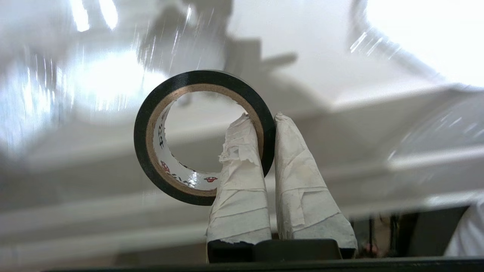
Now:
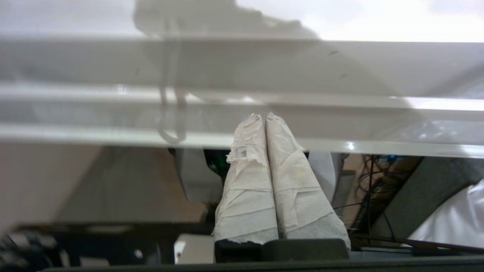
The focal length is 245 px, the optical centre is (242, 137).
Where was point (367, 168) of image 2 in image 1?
hidden
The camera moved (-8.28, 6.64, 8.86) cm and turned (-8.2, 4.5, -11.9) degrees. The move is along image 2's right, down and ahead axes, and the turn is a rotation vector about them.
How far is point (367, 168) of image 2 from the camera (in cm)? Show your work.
Same point in image 1: hidden, so can't triangulate
Depth ≈ 112.2 cm
